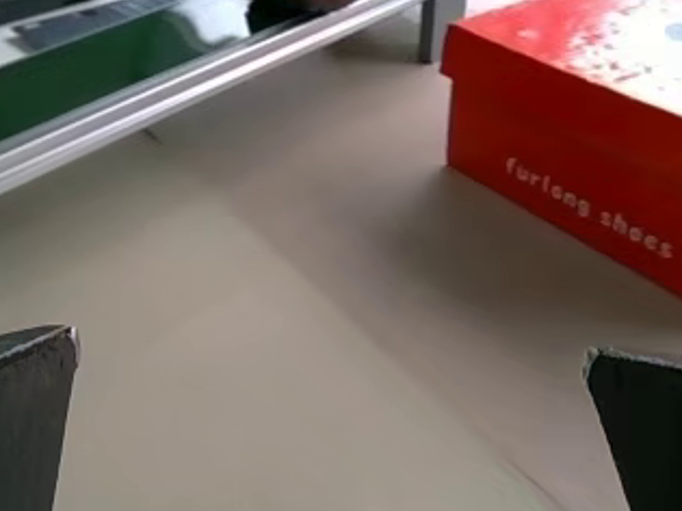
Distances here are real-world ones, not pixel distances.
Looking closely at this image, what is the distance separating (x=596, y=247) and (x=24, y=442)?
0.383 m

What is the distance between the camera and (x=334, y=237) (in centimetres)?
42.3

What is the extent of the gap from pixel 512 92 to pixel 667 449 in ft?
1.207

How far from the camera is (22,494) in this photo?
0.078m

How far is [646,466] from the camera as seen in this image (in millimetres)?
92

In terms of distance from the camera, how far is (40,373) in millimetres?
86

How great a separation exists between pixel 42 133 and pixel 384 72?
0.281 metres

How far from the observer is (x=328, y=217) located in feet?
1.438

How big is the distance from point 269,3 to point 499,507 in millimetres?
344

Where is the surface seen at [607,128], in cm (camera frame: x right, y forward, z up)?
(12.0, 40.2, 5.7)

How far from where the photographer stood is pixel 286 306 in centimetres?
37.4

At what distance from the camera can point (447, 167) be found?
49.2 cm

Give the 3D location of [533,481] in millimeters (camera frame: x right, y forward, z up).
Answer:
(67, 300, -79)

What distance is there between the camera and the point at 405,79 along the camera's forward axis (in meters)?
0.591

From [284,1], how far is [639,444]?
0.452 m

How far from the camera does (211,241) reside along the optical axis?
1.358ft

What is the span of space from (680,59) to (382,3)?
19.2 cm

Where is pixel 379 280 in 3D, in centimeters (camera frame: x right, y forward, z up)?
(1.7, 39.6, -1.2)
